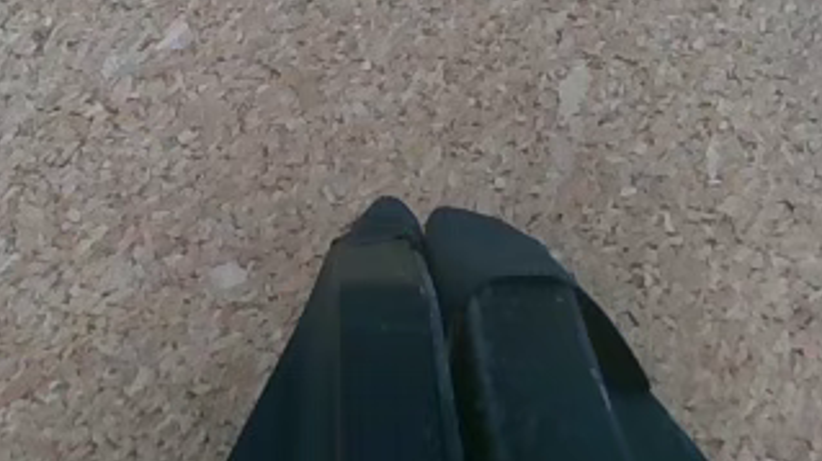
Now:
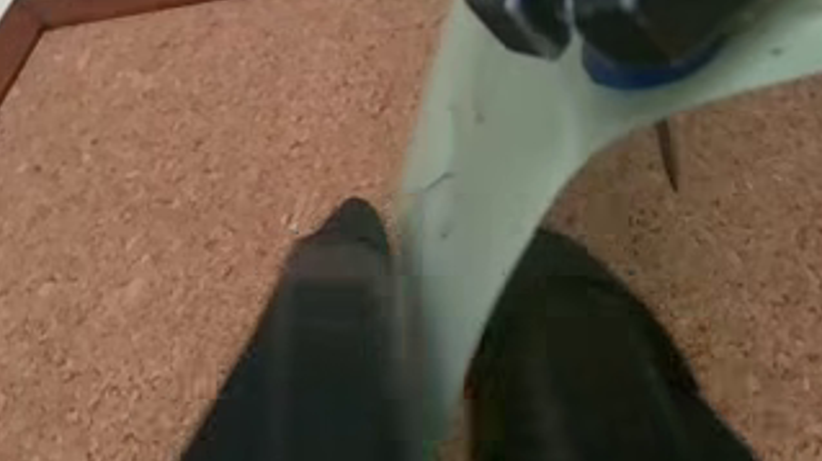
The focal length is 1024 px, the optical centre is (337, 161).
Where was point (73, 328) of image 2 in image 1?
out of view
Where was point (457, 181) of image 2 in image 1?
moved
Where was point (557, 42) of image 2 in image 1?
on the gripper
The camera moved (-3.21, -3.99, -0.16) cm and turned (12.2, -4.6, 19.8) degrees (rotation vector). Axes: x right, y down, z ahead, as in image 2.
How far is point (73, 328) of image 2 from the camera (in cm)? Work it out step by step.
Same point in image 1: out of view, so can't triangulate
Estimated depth ≈ 19.5 cm
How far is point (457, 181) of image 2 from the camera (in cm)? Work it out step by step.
Same point in image 1: it moved, so can't triangulate
Estimated depth ≈ 8.1 cm
